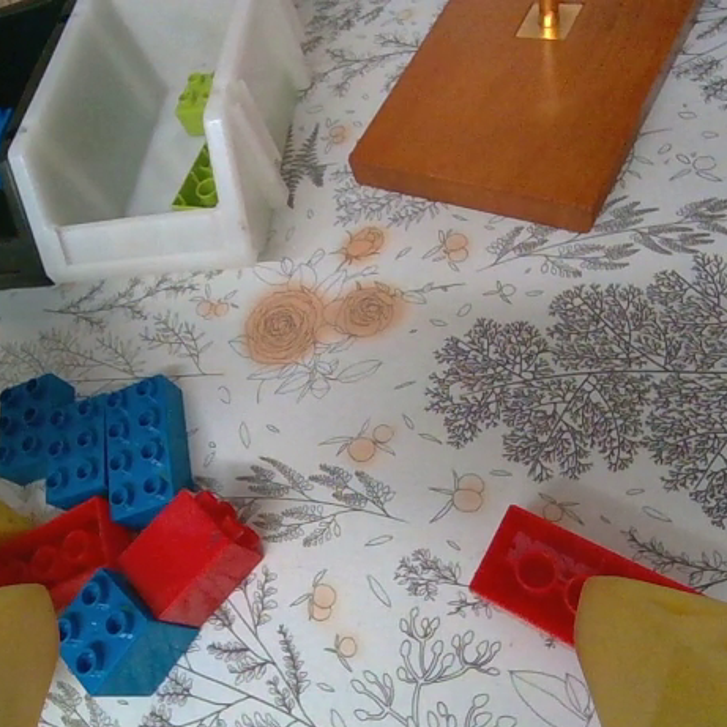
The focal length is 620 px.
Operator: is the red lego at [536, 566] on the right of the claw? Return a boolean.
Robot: True
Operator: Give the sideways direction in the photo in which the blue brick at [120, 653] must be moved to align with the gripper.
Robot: right
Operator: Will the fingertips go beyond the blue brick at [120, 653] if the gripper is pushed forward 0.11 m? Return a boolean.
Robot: True
